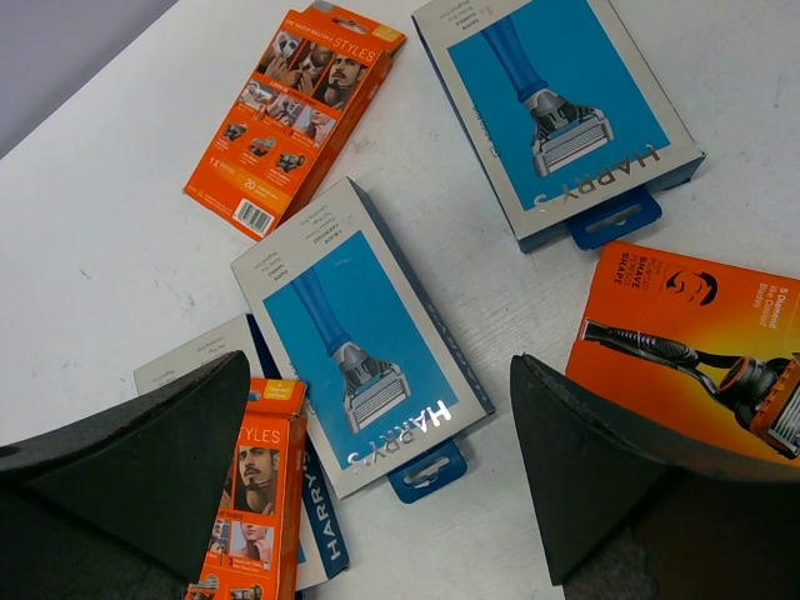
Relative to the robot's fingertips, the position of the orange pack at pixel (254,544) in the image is lower.
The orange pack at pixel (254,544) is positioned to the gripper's left.
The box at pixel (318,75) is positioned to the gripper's left.
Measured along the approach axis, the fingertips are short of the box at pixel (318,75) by 29cm.
